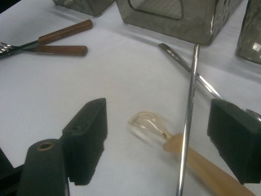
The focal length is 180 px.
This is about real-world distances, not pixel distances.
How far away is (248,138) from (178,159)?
100mm

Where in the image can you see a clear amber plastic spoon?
(152, 124)

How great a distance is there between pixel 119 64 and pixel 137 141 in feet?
0.373

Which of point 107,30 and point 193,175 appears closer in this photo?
point 193,175

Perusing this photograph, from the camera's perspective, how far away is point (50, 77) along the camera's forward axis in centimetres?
26.6

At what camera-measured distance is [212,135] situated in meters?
0.093

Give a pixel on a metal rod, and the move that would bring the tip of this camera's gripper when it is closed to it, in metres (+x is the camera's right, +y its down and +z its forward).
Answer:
(189,106), offset (0.046, 0.002, 0.070)

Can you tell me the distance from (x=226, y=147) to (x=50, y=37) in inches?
12.58

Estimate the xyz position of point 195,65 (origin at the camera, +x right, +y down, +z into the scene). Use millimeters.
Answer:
(77, -38, 205)

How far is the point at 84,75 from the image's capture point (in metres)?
0.249

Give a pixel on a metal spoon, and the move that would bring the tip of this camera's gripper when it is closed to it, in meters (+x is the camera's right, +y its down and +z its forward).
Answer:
(185, 64), offset (0.050, -0.046, 0.096)

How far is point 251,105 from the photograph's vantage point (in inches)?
6.45

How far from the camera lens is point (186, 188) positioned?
0.143 metres

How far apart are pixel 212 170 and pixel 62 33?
0.300m

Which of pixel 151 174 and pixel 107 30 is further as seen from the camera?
pixel 107 30

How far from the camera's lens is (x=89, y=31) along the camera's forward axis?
0.305 meters

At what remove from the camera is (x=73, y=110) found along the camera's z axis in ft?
0.722

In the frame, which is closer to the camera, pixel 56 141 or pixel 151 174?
pixel 56 141

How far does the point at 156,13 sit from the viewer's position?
0.227 m

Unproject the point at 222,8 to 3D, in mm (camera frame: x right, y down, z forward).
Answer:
(104, -101, 193)
